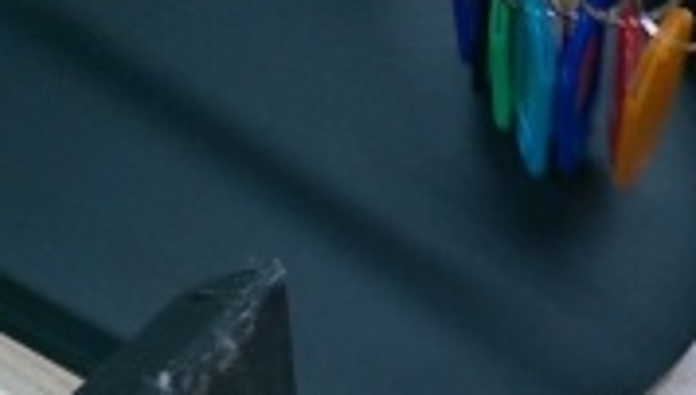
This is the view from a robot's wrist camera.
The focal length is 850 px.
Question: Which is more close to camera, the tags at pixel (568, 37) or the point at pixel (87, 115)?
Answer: the tags

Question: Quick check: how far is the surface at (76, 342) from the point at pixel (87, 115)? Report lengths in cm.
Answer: about 5.9 cm

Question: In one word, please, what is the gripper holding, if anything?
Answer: Nothing

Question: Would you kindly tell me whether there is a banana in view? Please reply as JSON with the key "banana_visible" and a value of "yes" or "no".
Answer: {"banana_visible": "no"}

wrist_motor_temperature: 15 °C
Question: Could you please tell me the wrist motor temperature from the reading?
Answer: The wrist motor temperature is 15 °C.

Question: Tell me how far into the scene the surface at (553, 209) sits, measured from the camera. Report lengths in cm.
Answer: about 19.6 cm

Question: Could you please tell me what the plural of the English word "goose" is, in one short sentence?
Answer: The plural of "goose" is "geese".

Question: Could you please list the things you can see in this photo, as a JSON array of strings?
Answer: ["colourful plastic tags on a metal ring or chain", "dark surface with a rounded corner", "dark pointed gripper tip with pale scuffs"]

